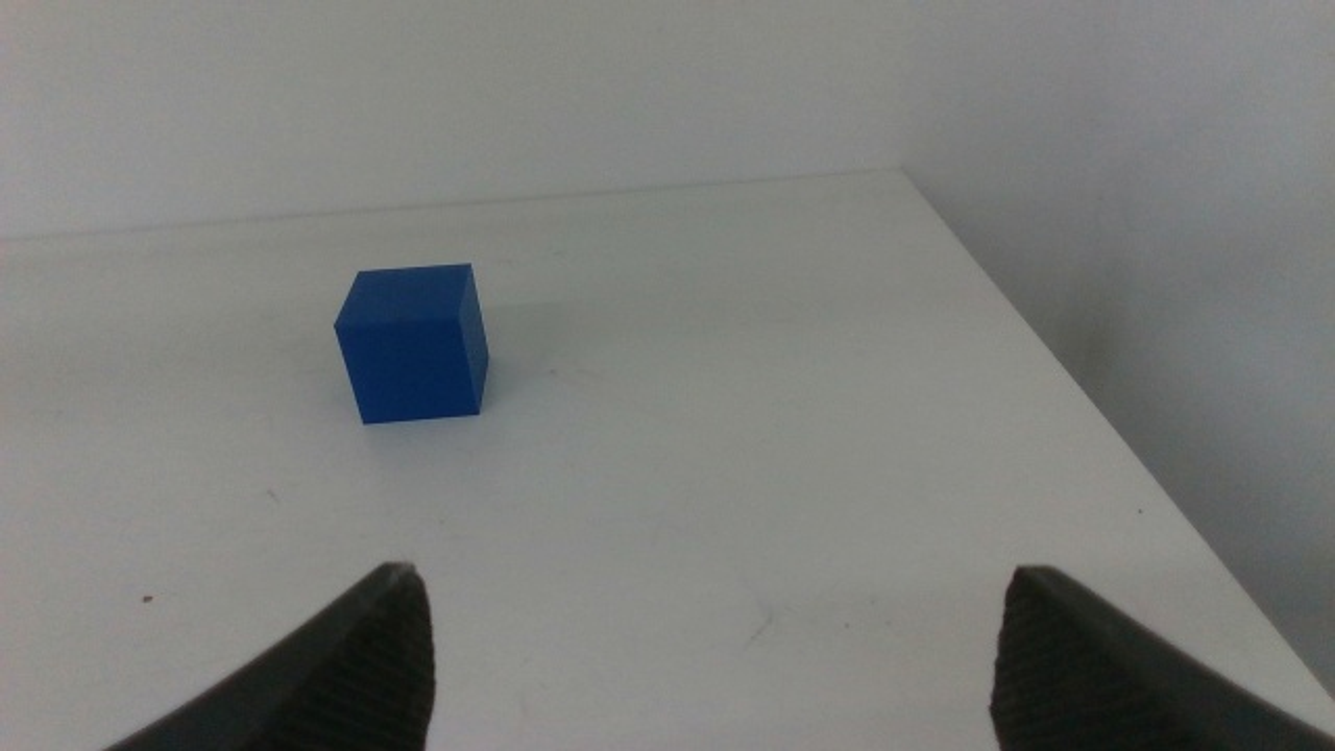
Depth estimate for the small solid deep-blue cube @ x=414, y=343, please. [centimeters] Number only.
39.2
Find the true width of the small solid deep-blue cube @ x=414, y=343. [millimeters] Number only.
61
